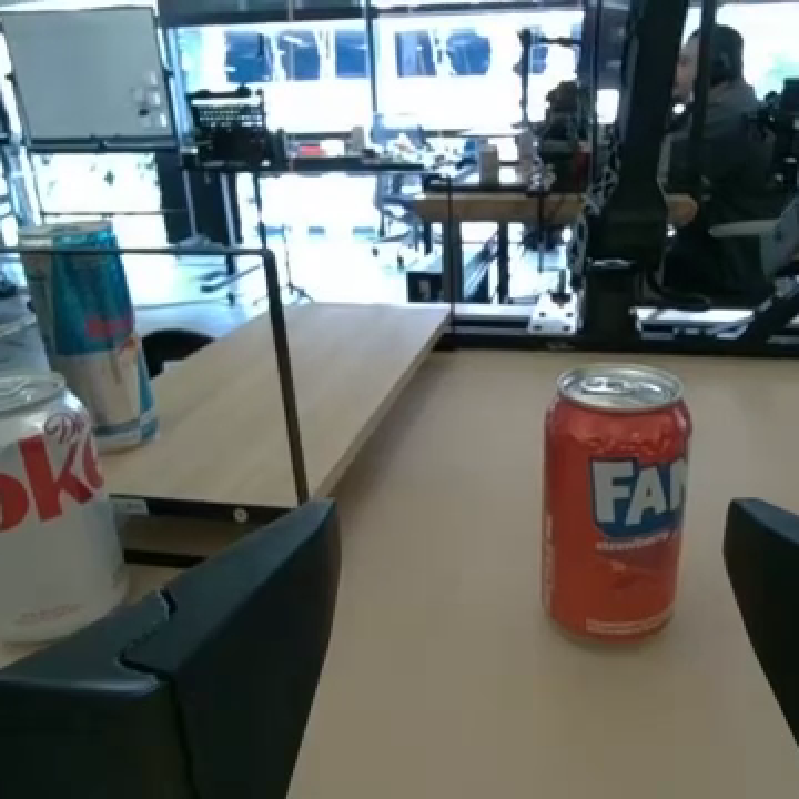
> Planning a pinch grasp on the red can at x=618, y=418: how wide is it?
6.2 centimeters.
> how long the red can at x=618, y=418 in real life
12.7 centimeters.
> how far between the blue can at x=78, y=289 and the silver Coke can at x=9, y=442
12.0 centimeters.
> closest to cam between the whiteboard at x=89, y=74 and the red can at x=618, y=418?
The red can.
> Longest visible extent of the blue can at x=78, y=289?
13.1 centimeters.
